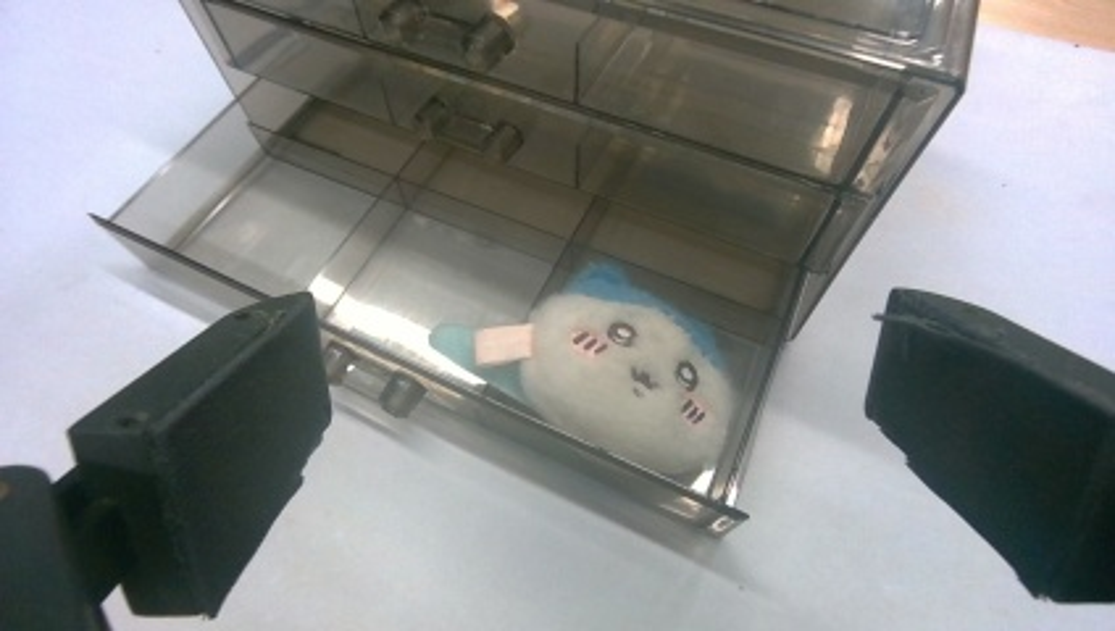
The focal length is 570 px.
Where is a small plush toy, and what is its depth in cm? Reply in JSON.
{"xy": [608, 361], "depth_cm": 14.9}
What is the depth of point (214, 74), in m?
0.276
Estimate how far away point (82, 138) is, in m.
0.256
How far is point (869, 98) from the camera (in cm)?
11.8
